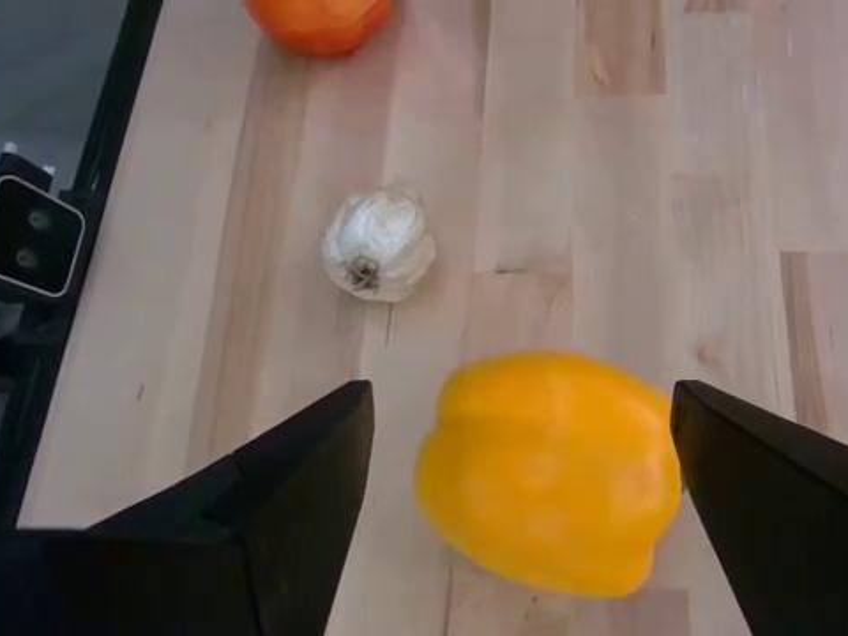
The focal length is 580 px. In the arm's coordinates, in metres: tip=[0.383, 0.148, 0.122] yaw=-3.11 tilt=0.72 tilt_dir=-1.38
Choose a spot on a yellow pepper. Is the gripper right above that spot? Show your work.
Yellow pepper: pixel (548, 469)
Where the gripper would land: (551, 449)
Gap right in the image ~ -0.001 m
Gap up in the image ~ -0.006 m
Image right, in the arm's axes = (cos(yaw), sin(yaw)) = (cos(-3.11), sin(-3.11)) = (-1.000, -0.032)
Image up, in the arm's axes = (-sin(yaw), cos(yaw)) = (0.032, -1.000)
Move = gap right * image right + gap up * image up = -0.001 * (-1.000, -0.032) + (-0.006) * (0.032, -1.000) = (0.001, 0.006) m
Goal = tip + move = (0.383, 0.148) + (0.001, 0.006) = (0.384, 0.154) m
Distance to move = sqrt(0.001**2 + 0.006**2) = 0.006 m
Lined up (within 0.02 m)? 0.006 < 0.02, so yes
